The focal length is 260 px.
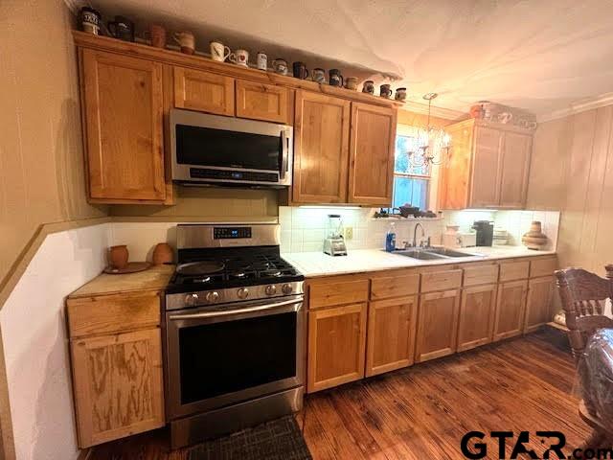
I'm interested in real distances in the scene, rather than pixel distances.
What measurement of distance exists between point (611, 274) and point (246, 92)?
7.64ft

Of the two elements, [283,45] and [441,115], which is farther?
[441,115]

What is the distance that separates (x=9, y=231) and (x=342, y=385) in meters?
2.10

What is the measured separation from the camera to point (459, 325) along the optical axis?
230cm

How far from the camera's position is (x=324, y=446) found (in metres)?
1.49

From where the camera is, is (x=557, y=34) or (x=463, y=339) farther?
(x=463, y=339)

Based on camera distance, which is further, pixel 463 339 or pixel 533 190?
pixel 533 190

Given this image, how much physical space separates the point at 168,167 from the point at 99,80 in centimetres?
56

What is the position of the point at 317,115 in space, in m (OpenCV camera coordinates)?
(0.08, -0.87, 1.94)

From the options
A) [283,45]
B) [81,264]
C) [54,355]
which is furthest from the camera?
[283,45]

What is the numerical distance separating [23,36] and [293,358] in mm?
2008

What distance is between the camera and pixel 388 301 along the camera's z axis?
77.5 inches

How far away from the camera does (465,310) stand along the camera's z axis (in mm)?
2322

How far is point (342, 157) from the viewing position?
6.72 feet

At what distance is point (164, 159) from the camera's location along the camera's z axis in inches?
63.8

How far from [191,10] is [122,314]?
171 centimetres

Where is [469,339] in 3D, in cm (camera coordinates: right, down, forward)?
(152, 102, 239)

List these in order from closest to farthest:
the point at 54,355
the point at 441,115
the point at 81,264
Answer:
the point at 54,355 → the point at 81,264 → the point at 441,115

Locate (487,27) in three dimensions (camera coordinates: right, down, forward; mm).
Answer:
(1069, -1199, 1520)

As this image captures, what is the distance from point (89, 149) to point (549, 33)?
2.80m

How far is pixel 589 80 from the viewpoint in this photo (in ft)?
7.03

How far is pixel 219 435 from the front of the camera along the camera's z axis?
1.54 metres

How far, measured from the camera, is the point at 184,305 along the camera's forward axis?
1.39 m
